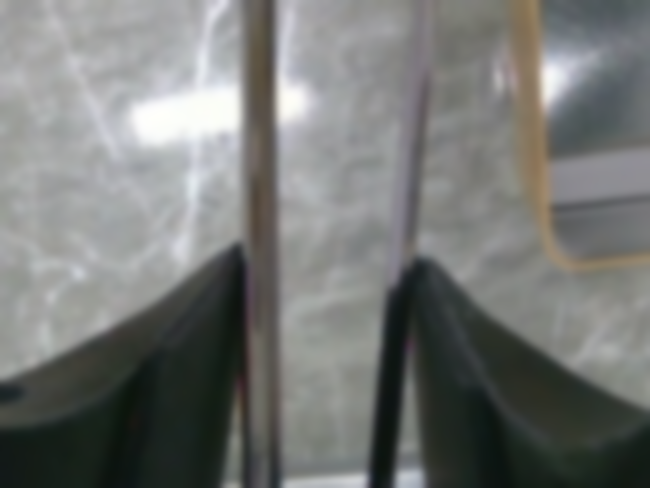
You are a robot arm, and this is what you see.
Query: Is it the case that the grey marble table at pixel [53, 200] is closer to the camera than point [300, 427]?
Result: Yep.
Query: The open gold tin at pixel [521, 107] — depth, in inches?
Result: 9.8
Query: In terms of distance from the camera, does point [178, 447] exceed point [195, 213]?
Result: Nope.
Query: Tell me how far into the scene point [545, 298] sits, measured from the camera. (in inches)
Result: 12.1
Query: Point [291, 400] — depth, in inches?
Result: 13.5
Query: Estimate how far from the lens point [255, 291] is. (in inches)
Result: 5.8
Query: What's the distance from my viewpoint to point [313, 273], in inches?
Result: 12.2
